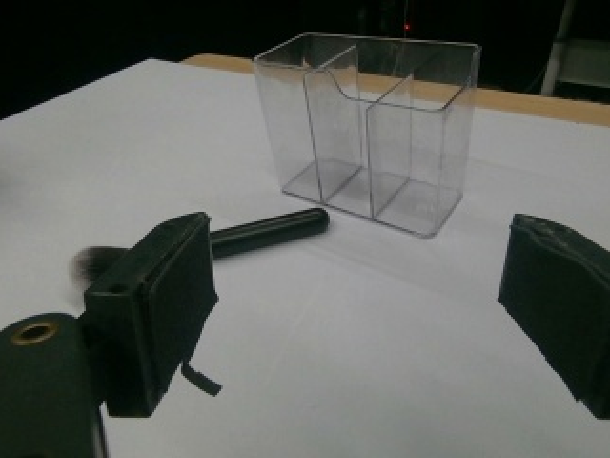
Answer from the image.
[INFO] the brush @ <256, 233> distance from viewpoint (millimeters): 270
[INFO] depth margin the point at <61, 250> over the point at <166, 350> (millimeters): 227
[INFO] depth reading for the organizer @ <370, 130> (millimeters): 231
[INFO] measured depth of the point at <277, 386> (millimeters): 200
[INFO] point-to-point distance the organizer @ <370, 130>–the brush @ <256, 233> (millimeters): 98
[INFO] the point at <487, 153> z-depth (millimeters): 327
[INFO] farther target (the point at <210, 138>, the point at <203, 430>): point at <210, 138>
